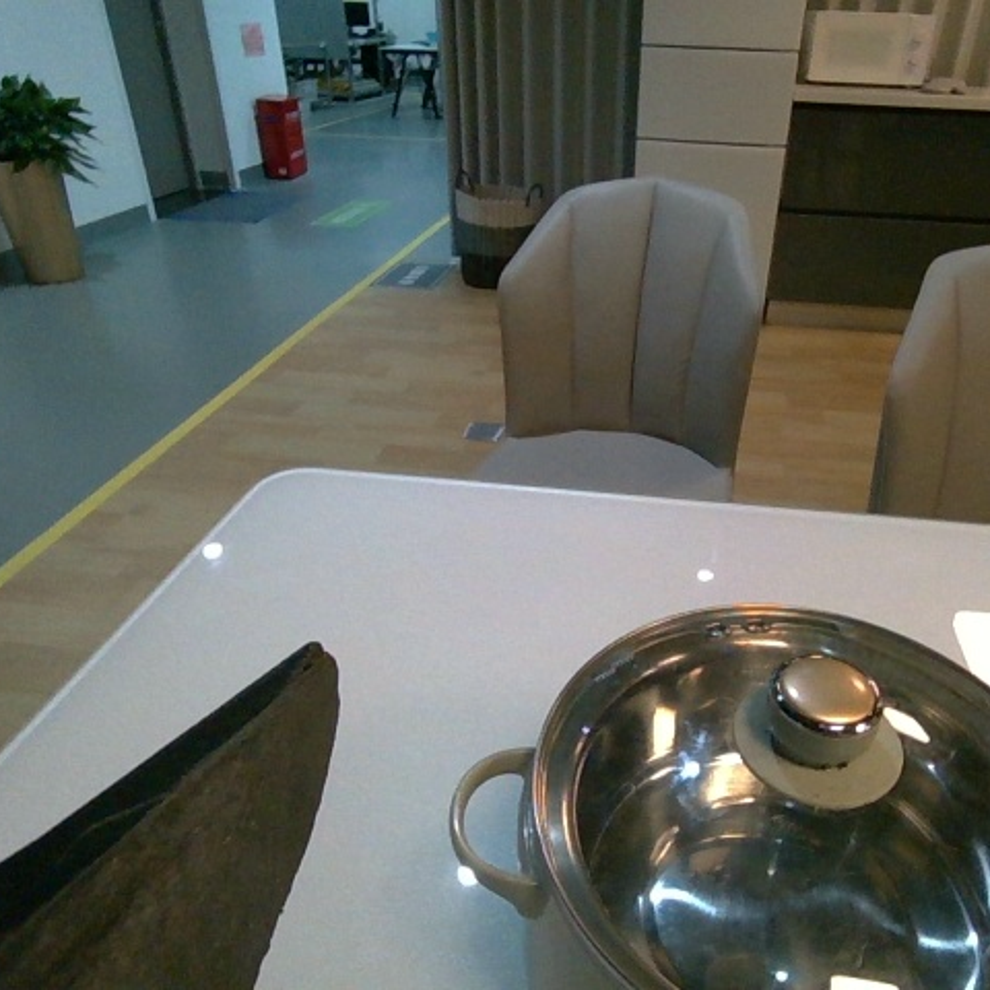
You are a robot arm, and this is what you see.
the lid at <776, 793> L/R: right
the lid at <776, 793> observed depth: 331 mm
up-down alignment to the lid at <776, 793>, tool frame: 195 mm down
